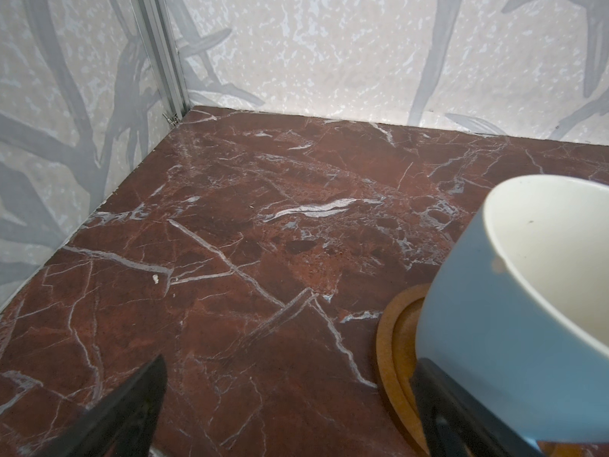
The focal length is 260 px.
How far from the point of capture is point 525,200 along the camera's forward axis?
12.1 cm

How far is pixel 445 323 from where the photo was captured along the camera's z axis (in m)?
0.12

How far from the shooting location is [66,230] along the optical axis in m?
0.28

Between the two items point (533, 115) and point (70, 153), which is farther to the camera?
point (533, 115)

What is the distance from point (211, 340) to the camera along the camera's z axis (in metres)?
0.17

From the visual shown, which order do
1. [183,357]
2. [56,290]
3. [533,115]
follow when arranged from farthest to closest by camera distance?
1. [533,115]
2. [56,290]
3. [183,357]

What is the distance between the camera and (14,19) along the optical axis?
210 millimetres

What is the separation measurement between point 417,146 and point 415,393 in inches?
12.36

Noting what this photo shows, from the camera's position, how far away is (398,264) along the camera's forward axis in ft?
0.73

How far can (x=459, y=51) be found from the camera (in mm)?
354

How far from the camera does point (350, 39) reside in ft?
1.17

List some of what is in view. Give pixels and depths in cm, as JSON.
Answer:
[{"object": "light blue cup", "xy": [517, 316], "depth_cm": 8.2}, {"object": "amber coaster", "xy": [395, 340], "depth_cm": 17.2}]

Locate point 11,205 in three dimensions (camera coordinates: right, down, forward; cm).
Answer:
(-27.7, -2.1, 22.4)

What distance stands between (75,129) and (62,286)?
0.606 feet

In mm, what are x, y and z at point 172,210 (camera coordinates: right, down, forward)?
(-134, -17, 250)

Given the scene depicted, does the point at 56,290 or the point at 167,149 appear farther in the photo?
the point at 167,149

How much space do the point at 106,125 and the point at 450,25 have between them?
1.492ft

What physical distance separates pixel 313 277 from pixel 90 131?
315 millimetres
